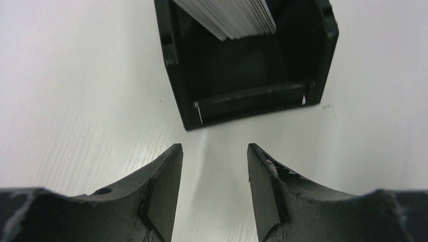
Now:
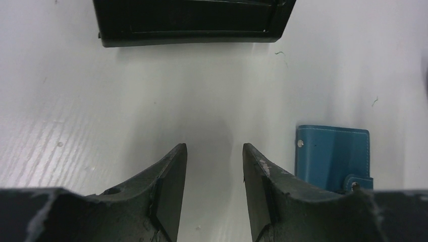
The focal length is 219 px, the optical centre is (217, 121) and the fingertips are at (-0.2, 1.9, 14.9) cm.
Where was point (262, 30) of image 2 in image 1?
[302, 101]
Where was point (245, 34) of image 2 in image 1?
[287, 107]
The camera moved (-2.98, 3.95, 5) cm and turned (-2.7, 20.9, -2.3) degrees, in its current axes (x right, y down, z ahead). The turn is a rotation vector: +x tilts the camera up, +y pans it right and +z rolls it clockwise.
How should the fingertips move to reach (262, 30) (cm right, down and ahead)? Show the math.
In image 1: (302, 101)
Lens distortion: small
With the camera's turn undone = (302, 101) rotated by (2.7, -20.9, 2.3) degrees = (219, 94)
Disparity in y = 94 − 30 = 64 px
Pixels from centre = 94 − 121 = -27 px
Depth = (focal length × move down − pixels from centre × move ahead) / disparity = (219 × 3.95 − (-27) × 5) / 64 = (865.05 − (-135)) / 64 = 1000.05 / 64 = 15.6 cm
Right of the camera = (x − centre x) × depth / focal length = (262 − 217) × 15.6 / 219 = 3.2 cm
Down from the camera = (y − centre y) × depth / focal length = (30 − 121) × 15.6 / 219 = -6.5 cm
From the fingertips = (right, down, depth) − fingertips = (3.2, -6.5, 15.6) − (-0.2, 1.9, 14.9) = (3.4, -8.4, 0.7) cm
If I closed now, would that point be between the fingertips? no
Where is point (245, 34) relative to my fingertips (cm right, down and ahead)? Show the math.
In image 1: (287, 107)
Lens distortion: small
With the camera's turn undone = (287, 107) rotated by (2.7, -20.9, 2.3) degrees = (206, 99)
Disparity in y = 99 − 34 = 65 px
Pixels from centre = 99 − 121 = -22 px
Depth = (focal length × move down − pixels from centre × move ahead) / disparity = (219 × 3.95 − (-22) × 5) / 65 = (865.05 − (-110)) / 65 = 975.05 / 65 = 15.0 cm
Right of the camera = (x − centre x) × depth / focal length = (245 − 217) × 15.0 / 219 = 1.9 cm
Down from the camera = (y − centre y) × depth / focal length = (34 − 121) × 15.0 / 219 = -6.0 cm
From the fingertips = (right, down, depth) − fingertips = (1.9, -6.0, 15.0) − (-0.2, 1.9, 14.9) = (2.1, -7.9, 0.1) cm
If I closed now, would that point be between the fingertips? no
